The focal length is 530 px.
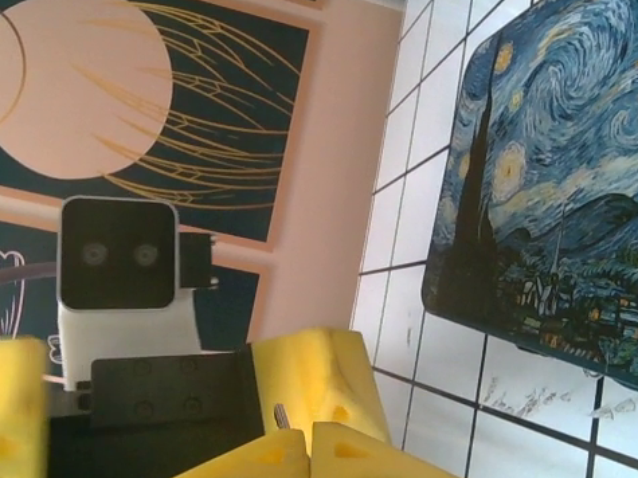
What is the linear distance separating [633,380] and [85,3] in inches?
29.78

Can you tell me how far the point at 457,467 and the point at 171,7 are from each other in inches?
25.82

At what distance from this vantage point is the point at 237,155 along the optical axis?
0.706m

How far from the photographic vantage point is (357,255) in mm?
710

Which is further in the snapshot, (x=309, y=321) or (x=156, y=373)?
(x=309, y=321)

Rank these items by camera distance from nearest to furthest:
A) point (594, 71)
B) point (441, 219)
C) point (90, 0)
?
point (594, 71)
point (441, 219)
point (90, 0)

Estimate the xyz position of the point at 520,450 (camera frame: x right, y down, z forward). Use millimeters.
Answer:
(105, 111, 276)

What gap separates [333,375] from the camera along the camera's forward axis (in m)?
0.121

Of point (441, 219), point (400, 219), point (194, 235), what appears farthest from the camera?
point (400, 219)

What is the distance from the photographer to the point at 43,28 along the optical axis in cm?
67.1

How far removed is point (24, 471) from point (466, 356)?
0.298 metres

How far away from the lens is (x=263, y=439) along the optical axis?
83 millimetres

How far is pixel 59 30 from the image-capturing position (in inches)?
26.60

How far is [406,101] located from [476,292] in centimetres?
43.0

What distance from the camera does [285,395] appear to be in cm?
15.2

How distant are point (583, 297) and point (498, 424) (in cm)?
17.7

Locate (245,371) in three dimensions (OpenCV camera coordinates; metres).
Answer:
(-0.026, 0.047, 0.187)

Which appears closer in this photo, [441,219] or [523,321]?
[523,321]

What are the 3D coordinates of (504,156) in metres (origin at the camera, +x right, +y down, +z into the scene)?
(0.072, -0.032, 0.209)

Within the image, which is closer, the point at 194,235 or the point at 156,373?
the point at 156,373

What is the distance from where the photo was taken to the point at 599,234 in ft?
0.487

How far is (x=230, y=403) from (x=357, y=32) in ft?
2.232

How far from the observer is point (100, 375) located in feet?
0.560
